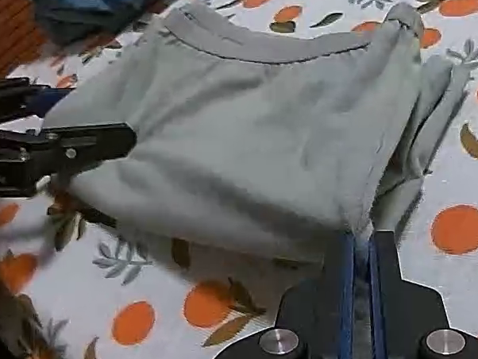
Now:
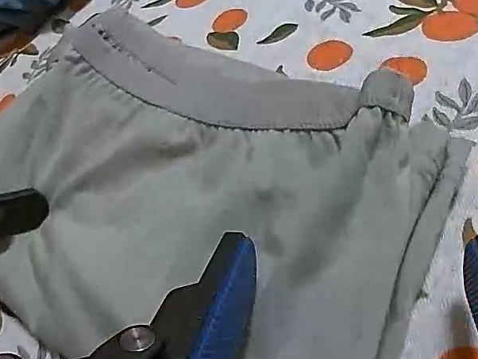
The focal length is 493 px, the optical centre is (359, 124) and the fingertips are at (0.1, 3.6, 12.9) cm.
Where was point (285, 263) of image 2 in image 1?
[320, 129]
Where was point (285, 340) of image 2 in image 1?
[318, 165]
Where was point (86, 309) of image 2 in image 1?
[174, 190]
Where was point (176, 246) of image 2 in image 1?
[241, 145]
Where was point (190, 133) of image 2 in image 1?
[258, 72]
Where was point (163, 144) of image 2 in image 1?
[236, 80]
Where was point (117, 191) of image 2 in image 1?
[196, 117]
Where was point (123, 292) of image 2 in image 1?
[198, 178]
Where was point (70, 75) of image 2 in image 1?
[160, 44]
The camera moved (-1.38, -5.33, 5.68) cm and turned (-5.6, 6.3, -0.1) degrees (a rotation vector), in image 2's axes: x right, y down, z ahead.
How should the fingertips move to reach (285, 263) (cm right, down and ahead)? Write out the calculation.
In image 1: (320, 129)
Lens distortion: small
Corrected for the turn = (320, 129) rotated by (5.6, -6.3, 0.1) degrees = (264, 80)
Disparity in y = 80 - 263 = -183 px
Pixels from centre = 80 - 124 = -44 px
Depth = (focal length × move down - pixels from centre × move ahead) / disparity = (493 × (-5.33) - (-44) × 5.68) / (-183) = (-2627.69 - (-249.92)) / (-183) = -2377.77 / (-183) = 13.0 cm
Right of the camera = (x - centre x) × depth / focal length = (285 - 359) × 13.0 / 493 = -2.0 cm
Down from the camera = (y - centre y) × depth / focal length = (263 - 124) × 13.0 / 493 = 3.7 cm
From the fingertips = (right, down, depth) - fingertips = (-2.0, 3.7, 13.0) - (0.1, 3.6, 12.9) = (-2.1, 0.1, 0.1) cm
If I closed now, would that point be between the fingertips? maybe
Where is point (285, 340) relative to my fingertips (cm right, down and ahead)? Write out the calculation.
In image 1: (318, 165)
Lens distortion: too large to triangulate
Depth by eye ≈ 12.0 cm
Right of the camera ≈ -2.0 cm
Down from the camera ≈ 5.7 cm
From the fingertips = (right, down, depth) - fingertips = (-2.0, 5.7, 12.0) - (0.1, 3.6, 12.9) = (-2.1, 2.1, -0.9) cm
If I closed now, would that point be between the fingertips? maybe
